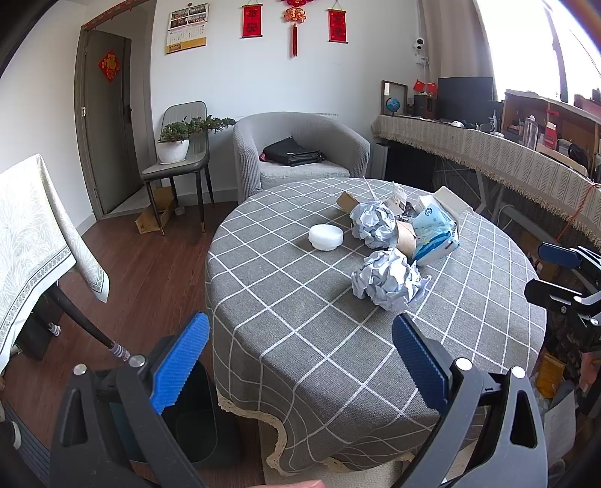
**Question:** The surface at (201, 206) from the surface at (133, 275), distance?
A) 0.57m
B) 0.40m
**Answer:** A

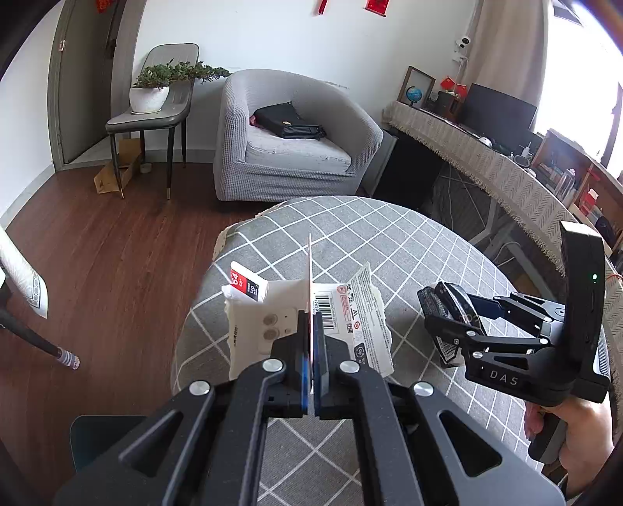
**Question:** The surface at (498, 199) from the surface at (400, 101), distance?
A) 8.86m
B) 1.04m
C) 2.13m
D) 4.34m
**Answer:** B

